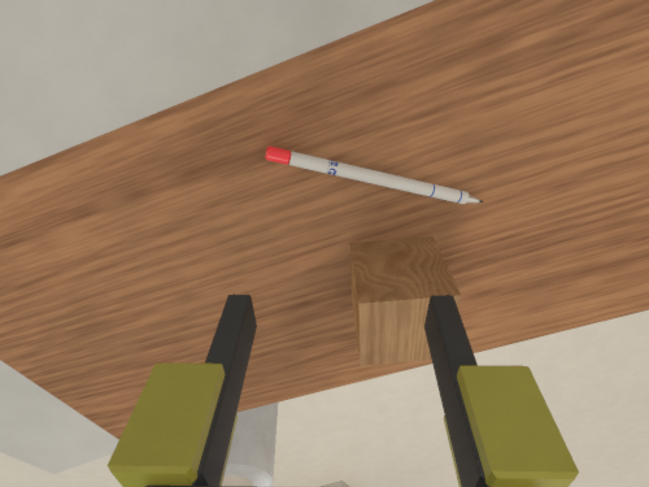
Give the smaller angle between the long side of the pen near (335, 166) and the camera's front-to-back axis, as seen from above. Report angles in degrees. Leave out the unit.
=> 73
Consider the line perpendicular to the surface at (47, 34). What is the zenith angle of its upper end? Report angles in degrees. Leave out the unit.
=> 0
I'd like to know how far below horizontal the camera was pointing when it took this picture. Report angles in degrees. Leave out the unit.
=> 54
